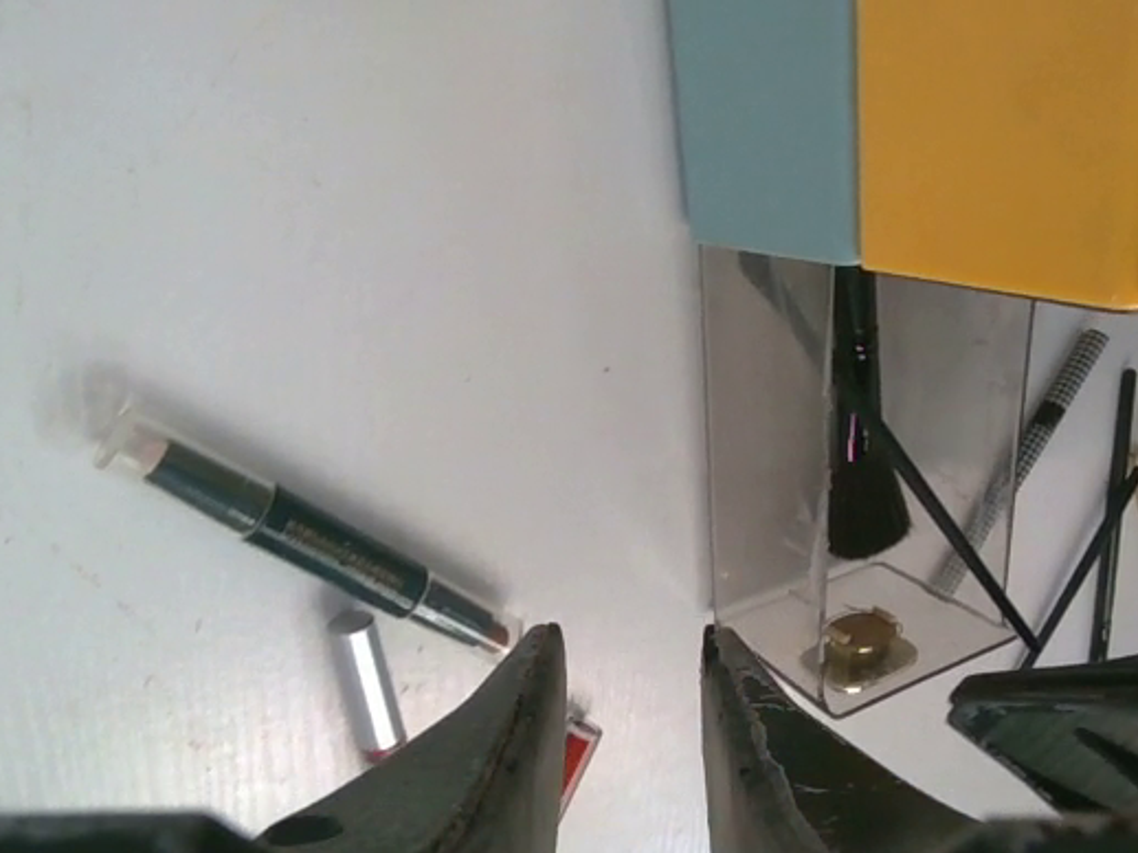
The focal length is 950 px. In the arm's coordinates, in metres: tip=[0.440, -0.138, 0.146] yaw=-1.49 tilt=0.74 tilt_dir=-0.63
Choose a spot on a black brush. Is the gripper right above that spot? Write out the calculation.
Black brush: at (866, 522)
Going straight down, the gripper lands at: (388, 456)
Offset right in the image ≈ 0.162 m
Offset up in the image ≈ -0.043 m
Image right, in the arm's axes = (cos(yaw), sin(yaw)) = (cos(-1.49), sin(-1.49)) = (0.081, -0.997)
Image up, in the arm's axes = (-sin(yaw), cos(yaw)) = (0.997, 0.081)
Move = offset right × image right + offset up × image up = 0.162 × (0.081, -0.997) + (-0.043) × (0.997, 0.081) = (-0.030, -0.165) m
New position = tip + move = (0.440, -0.138) + (-0.030, -0.165) = (0.410, -0.303) m
Distance to move = √((-0.030)² + (-0.165)²) = 0.168 m
Lined up (within 0.02 m)? 0.168 ≥ 0.02, so no
